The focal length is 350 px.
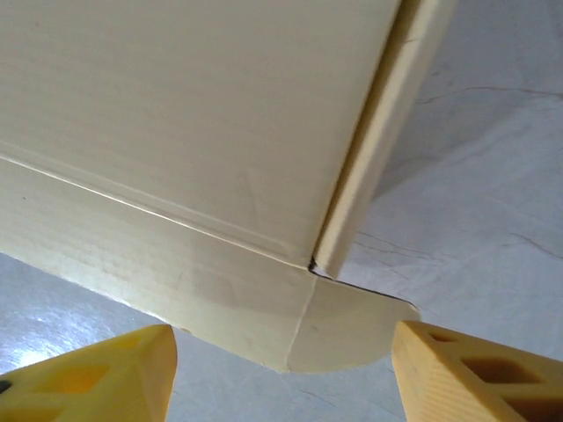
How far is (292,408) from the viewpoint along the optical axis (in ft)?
0.542

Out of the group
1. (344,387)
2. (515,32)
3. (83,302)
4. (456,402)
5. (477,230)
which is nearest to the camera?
(456,402)

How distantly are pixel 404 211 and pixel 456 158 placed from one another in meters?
0.024

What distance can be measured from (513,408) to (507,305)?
0.262ft

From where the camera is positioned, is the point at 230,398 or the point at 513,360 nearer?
the point at 513,360

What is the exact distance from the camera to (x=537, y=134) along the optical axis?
0.105m

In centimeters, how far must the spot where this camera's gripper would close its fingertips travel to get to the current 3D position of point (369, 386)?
8.1

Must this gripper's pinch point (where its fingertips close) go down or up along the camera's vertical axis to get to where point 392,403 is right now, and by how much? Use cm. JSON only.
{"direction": "down", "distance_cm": 4.8}

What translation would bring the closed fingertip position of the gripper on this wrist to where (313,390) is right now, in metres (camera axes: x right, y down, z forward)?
(0.015, 0.047, 0.066)

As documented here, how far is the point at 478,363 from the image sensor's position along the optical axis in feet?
0.232

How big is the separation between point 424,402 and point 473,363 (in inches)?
0.54

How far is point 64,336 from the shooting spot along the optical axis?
0.190 m

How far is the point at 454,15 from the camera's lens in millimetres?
100

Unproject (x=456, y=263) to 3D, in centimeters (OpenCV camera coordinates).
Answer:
(6.5, 1.9, 12.4)

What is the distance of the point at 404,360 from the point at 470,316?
0.200 feet

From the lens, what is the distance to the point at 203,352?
168 mm

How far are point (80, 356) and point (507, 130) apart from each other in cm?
13.2

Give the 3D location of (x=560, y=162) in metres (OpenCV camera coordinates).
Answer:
(0.088, -0.016, 0.106)

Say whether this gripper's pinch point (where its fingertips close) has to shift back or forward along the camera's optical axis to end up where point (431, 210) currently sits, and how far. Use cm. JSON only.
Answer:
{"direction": "forward", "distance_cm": 2.8}

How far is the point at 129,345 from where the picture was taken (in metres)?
0.078

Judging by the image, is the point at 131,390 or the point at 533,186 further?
the point at 533,186

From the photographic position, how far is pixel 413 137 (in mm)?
115

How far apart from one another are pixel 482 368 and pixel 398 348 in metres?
0.022

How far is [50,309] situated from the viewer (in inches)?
7.34

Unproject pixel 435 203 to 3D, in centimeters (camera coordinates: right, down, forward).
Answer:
(5.5, -0.3, 12.0)

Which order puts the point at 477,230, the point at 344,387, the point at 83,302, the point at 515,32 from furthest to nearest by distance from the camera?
the point at 83,302 → the point at 344,387 → the point at 477,230 → the point at 515,32

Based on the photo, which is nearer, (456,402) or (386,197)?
(456,402)
